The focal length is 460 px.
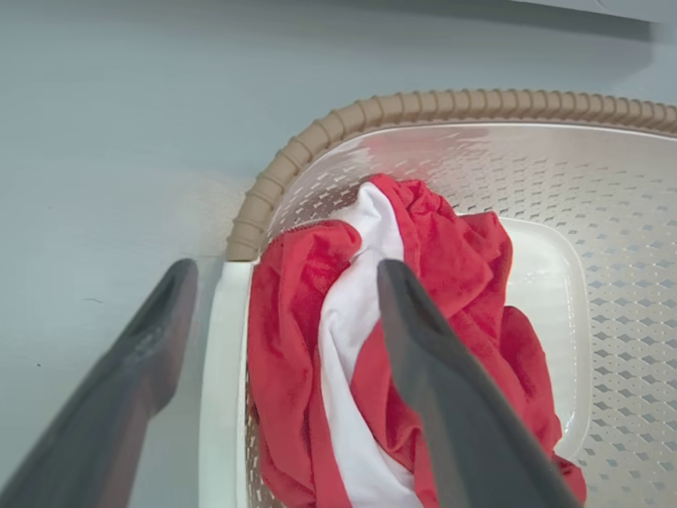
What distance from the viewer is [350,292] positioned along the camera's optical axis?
195mm

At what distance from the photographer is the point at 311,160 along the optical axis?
16.0cm

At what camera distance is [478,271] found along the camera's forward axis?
0.764 ft

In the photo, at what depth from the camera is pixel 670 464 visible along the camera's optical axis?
280 mm

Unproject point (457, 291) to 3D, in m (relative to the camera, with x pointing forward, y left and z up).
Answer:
(0.231, -0.058, -0.019)

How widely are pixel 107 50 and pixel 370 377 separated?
0.26 metres

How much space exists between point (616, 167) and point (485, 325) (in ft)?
0.33

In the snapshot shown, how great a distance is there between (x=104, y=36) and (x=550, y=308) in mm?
358

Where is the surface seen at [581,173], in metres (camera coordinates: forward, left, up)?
(0.246, -0.123, 0.041)

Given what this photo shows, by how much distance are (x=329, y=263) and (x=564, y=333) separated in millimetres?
220

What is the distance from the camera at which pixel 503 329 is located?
241 millimetres

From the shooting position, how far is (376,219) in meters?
0.21

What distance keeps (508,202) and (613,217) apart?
6.2 cm

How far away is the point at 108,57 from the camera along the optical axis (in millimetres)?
279

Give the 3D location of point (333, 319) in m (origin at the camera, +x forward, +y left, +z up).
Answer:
(0.191, 0.002, -0.027)

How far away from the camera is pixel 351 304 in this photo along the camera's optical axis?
0.641ft

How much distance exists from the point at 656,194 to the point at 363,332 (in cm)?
17.6

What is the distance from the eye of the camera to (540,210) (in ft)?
0.96
